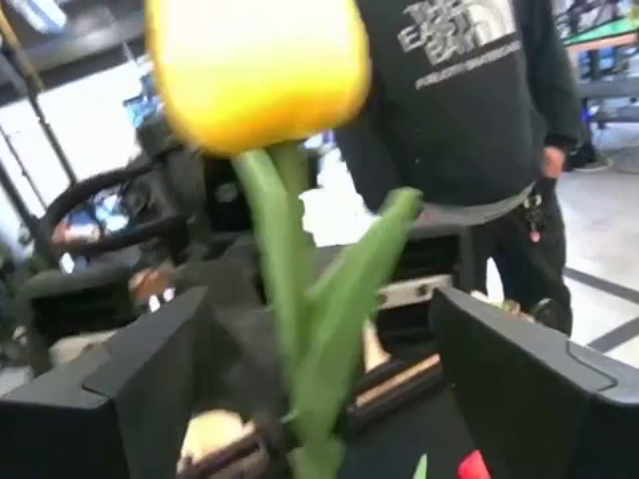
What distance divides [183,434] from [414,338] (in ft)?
0.433

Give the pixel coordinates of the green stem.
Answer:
(272,253)

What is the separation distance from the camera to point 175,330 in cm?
7.8

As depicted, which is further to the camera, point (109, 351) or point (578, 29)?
point (578, 29)

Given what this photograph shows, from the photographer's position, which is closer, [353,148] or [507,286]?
[353,148]

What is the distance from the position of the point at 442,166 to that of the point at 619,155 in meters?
2.968

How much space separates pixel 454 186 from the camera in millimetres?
983

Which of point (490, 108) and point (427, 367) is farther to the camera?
point (490, 108)

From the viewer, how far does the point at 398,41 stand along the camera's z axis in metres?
0.855

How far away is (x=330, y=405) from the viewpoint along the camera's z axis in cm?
11.1

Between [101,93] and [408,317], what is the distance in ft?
14.898

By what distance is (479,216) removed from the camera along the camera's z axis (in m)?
1.028

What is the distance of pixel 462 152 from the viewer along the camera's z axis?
93.9 cm

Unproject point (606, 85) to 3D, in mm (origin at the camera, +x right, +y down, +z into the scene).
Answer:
(1961, -1054, 3058)

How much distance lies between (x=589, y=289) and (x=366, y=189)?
1.536 metres

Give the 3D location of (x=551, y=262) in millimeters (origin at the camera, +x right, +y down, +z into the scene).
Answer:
(583, 59, 1124)

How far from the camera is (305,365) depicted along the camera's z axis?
0.359 ft

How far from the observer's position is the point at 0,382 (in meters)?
3.086
